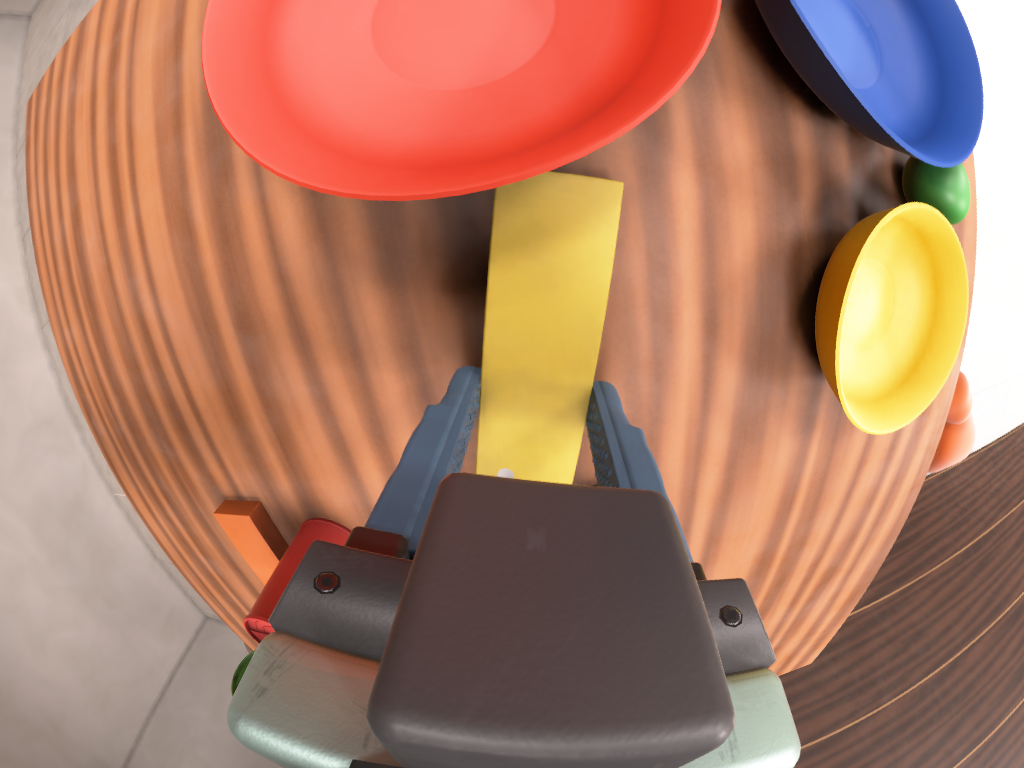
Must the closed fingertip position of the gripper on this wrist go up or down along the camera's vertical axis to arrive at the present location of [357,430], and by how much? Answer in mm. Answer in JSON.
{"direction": "down", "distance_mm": 23}

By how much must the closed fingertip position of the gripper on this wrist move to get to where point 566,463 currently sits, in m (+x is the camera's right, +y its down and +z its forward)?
(0.014, 0.032, 0.002)

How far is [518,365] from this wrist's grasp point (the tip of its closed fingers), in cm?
2.0

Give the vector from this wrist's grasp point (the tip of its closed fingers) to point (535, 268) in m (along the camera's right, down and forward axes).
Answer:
(-0.001, -0.045, -0.032)

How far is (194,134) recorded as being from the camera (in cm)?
13.5

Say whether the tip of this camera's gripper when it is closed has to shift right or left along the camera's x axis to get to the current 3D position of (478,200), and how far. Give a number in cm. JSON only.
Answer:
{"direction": "left", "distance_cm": 2.4}

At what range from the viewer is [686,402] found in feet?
0.609

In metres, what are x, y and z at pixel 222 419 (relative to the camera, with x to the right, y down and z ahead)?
(-0.192, 0.024, 0.211)

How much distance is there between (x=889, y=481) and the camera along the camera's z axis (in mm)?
203

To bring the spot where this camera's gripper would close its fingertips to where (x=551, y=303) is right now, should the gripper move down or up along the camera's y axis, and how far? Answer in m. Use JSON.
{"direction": "up", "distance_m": 0.033}

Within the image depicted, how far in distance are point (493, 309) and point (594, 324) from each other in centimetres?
3.8

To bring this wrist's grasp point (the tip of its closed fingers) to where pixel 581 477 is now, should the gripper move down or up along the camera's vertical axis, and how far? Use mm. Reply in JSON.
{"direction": "down", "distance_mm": 48}

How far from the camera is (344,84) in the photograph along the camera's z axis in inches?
4.69

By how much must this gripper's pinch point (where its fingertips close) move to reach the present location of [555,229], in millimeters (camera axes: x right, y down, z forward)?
(6, -58, -38)

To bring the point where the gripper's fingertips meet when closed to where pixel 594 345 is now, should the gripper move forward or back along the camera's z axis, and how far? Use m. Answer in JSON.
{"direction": "back", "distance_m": 0.021}

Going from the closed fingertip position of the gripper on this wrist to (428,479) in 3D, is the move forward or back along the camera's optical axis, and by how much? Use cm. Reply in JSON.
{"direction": "back", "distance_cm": 7.3}

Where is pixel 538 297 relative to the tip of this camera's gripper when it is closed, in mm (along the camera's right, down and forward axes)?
(0, -35, -27)

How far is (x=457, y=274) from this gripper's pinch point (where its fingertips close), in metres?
0.061

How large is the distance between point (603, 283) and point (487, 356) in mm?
52

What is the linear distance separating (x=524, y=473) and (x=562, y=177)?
0.407 feet
